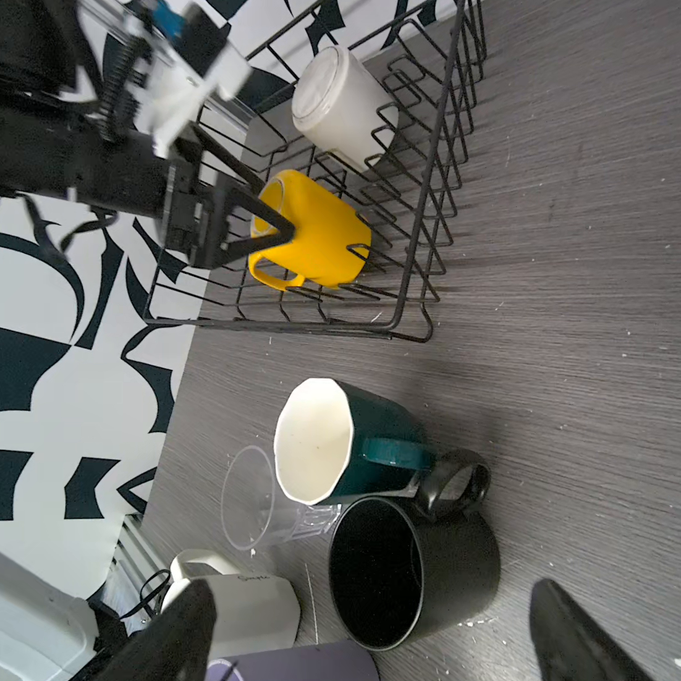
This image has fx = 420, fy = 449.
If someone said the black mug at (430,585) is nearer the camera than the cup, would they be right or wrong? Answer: right
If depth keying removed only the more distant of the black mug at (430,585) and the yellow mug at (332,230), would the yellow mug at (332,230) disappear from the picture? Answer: yes
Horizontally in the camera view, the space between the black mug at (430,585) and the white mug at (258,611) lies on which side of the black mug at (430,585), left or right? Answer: left
